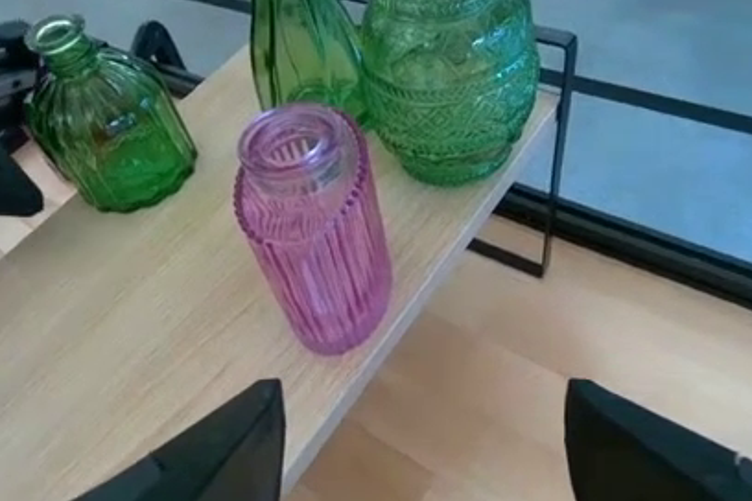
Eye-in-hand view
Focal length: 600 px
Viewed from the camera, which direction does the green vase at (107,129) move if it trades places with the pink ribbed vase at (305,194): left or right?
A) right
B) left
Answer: A
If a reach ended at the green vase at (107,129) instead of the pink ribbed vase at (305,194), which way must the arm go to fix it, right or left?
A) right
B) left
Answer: A
